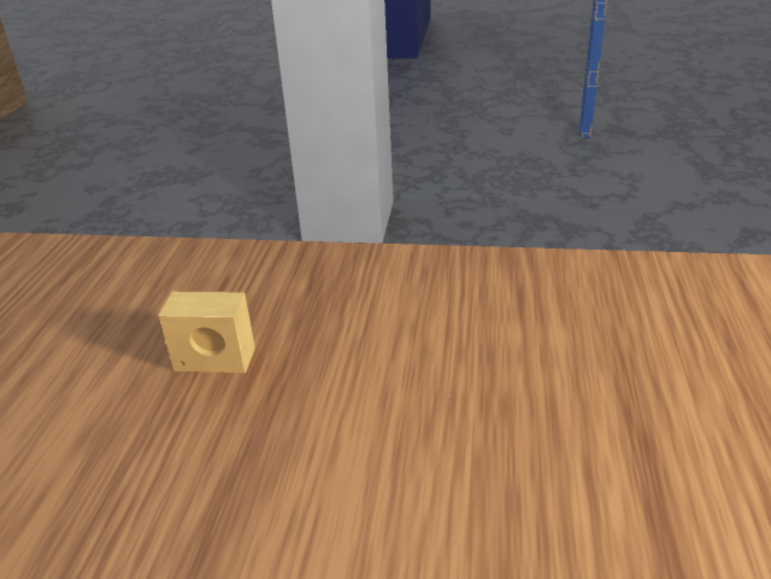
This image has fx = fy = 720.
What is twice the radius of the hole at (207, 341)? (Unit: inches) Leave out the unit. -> 1
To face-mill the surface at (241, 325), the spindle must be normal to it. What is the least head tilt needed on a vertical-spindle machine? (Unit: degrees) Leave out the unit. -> 89
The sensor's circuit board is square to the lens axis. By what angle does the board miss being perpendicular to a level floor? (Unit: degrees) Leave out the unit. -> 34
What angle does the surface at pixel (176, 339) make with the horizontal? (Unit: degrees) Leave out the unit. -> 90
